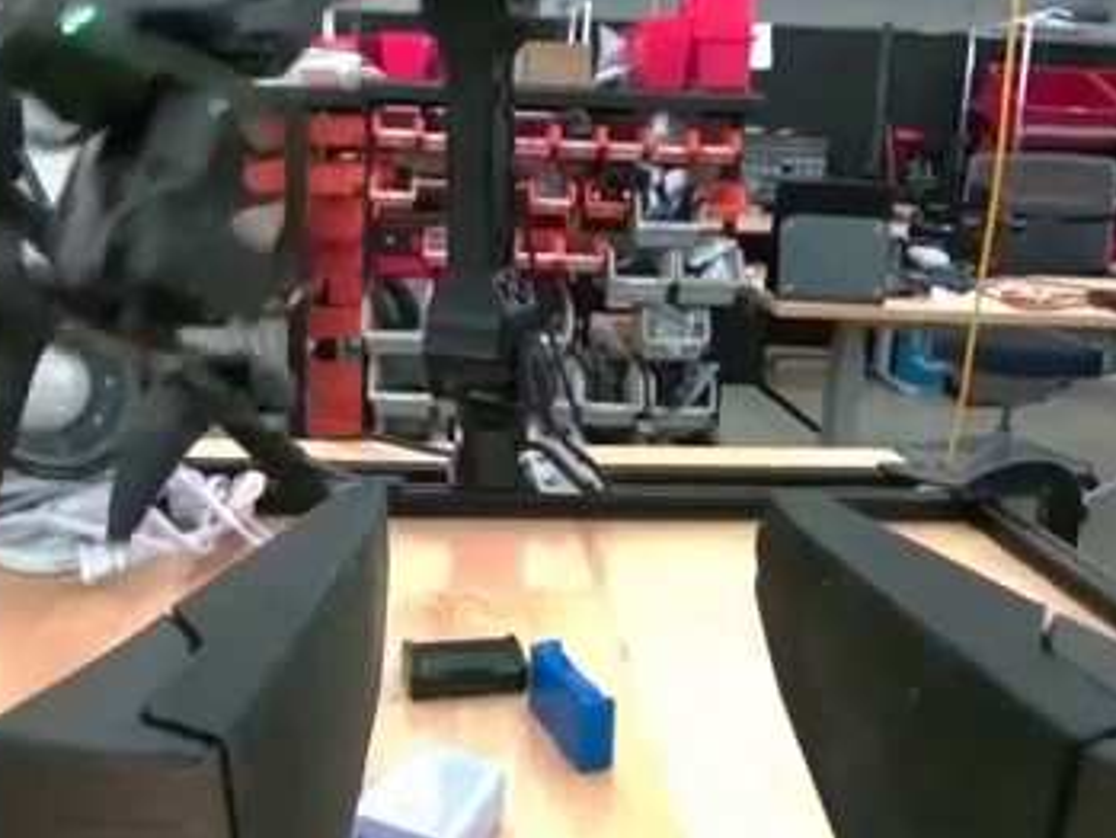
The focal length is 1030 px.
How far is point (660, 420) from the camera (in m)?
2.431
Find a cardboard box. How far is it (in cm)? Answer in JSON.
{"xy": [551, 65], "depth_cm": 245.9}
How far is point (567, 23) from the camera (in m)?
2.675
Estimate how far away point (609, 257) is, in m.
2.395
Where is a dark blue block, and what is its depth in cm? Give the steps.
Location: (567, 705)
Endpoints: (531, 651), (612, 758)
Size in the image = √((612 - 531)² + (758 - 651)²) = 134 px
Real size ≈ 6.6 cm
Distance = focal length × real size / size in the image = 1030 × 6.6 / 134 = 50.7 cm
